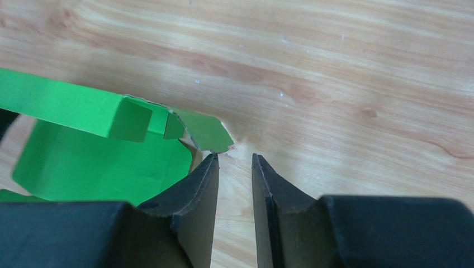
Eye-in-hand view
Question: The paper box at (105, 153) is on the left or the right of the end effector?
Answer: Relative to the gripper, the paper box at (105, 153) is on the left.

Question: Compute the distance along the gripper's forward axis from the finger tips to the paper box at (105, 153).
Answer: The gripper's remaining advance to be level with the paper box at (105, 153) is 1.6 in.

